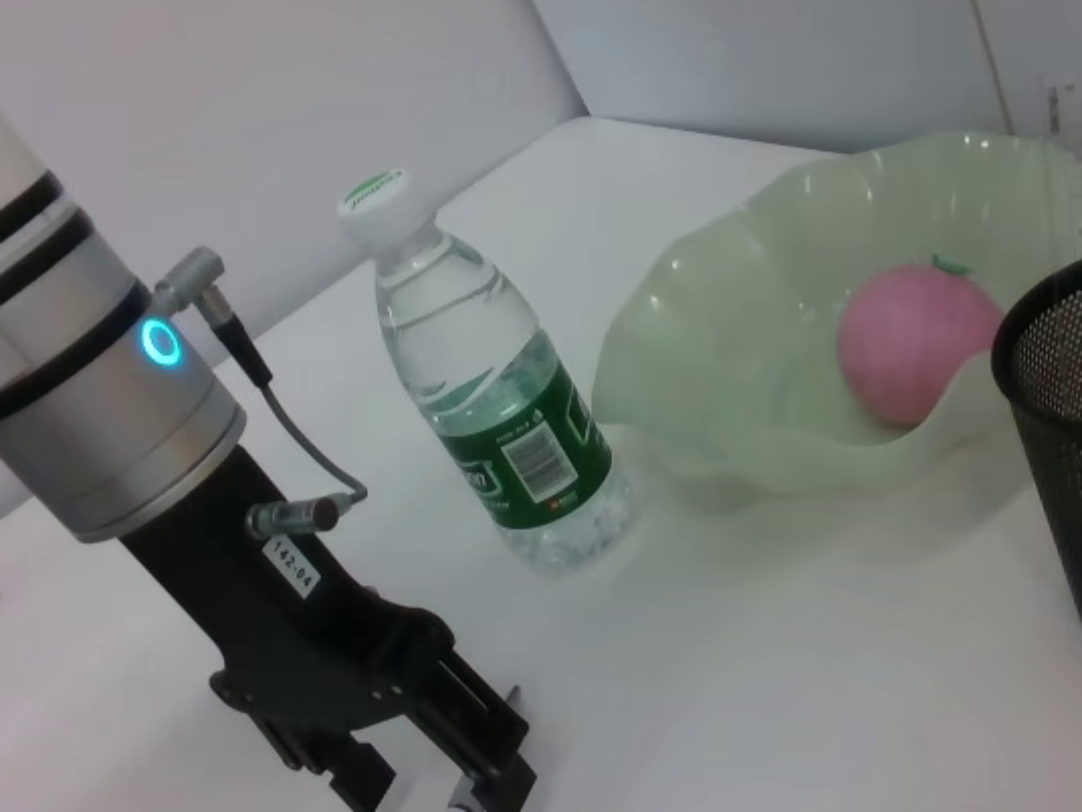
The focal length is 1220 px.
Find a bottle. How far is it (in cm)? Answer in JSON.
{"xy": [477, 364], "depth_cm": 46.7}
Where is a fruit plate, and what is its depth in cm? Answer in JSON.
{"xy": [719, 356], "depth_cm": 56.1}
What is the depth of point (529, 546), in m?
0.52
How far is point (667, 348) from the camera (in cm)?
55.1
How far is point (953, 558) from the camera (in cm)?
43.1
